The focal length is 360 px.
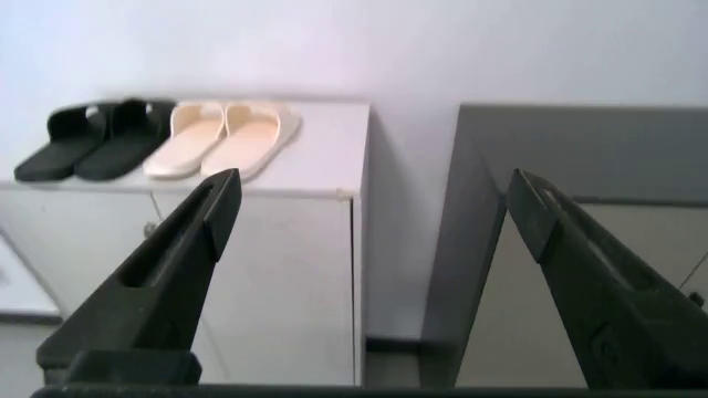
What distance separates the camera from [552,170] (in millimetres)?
364

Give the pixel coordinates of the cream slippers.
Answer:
(221, 132)

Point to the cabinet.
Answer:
(321, 155)

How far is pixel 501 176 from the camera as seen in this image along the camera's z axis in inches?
13.93
